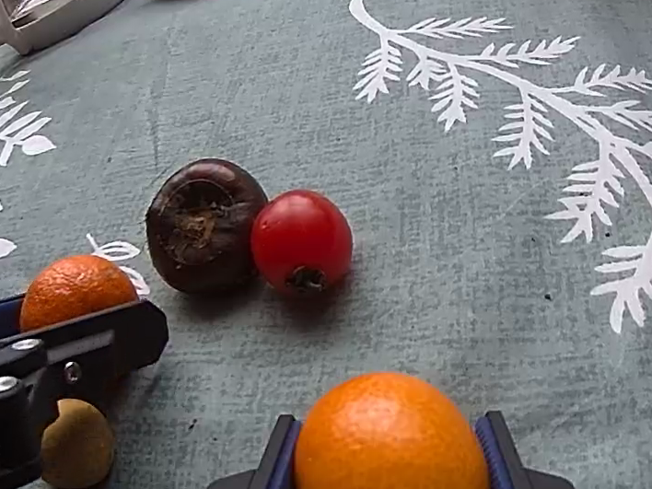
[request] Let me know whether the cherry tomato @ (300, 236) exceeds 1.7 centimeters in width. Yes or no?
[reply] Yes
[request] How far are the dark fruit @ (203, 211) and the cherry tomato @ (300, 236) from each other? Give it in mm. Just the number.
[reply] 37
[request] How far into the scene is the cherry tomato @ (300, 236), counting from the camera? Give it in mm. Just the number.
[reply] 151
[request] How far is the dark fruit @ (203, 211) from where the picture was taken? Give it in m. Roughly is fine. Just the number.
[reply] 0.17
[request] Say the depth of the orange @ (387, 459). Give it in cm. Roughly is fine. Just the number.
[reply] 9
